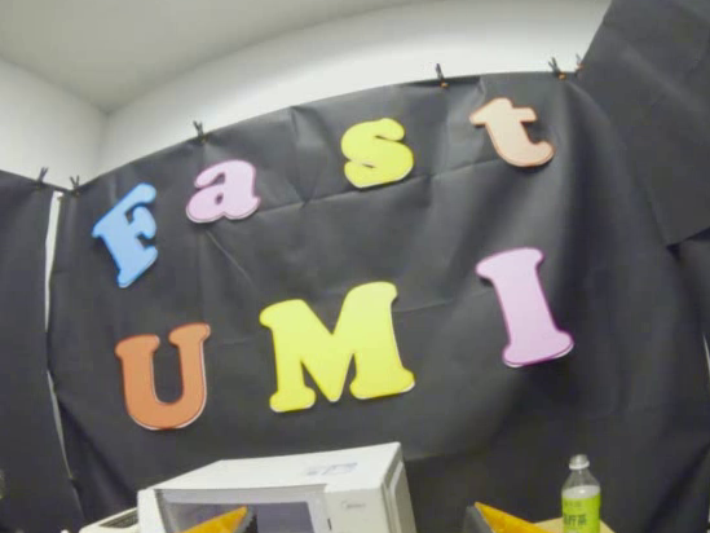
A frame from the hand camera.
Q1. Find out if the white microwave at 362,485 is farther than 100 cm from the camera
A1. no

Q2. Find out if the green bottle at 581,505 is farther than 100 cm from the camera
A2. no

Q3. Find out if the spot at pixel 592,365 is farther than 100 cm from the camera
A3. no

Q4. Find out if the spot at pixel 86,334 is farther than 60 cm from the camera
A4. yes

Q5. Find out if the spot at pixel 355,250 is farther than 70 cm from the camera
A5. yes

